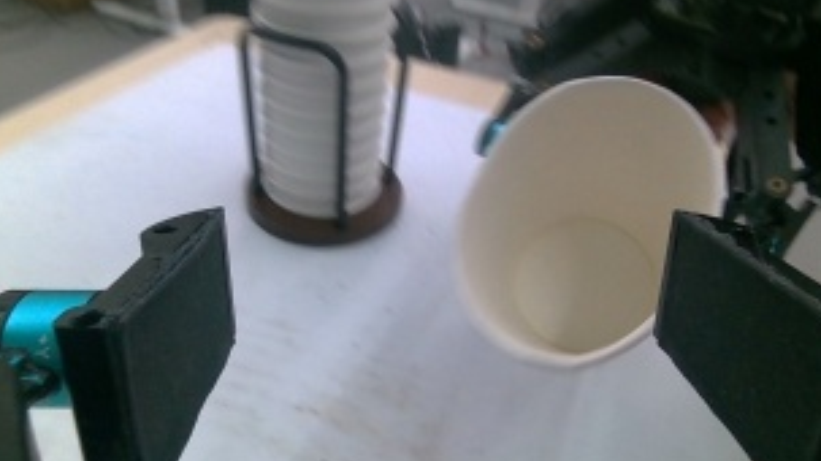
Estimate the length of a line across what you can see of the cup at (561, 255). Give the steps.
Physical size ≈ 8.6 cm
Endpoints: (507, 349), (658, 88)
Size in the image = √((658 - 507)² + (349 - 88)²) = 302 px
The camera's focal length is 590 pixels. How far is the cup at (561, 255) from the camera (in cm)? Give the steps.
Distance from the camera = focal length × physical size / size in the image = 590 × 8.6 / 302 = 16.8 cm
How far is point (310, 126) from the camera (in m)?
0.338
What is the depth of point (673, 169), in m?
0.170
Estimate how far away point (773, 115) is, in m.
0.193
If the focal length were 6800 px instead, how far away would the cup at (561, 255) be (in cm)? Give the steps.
Distance from the camera = focal length × physical size / size in the image = 6800 × 8.6 / 302 = 193.6 cm
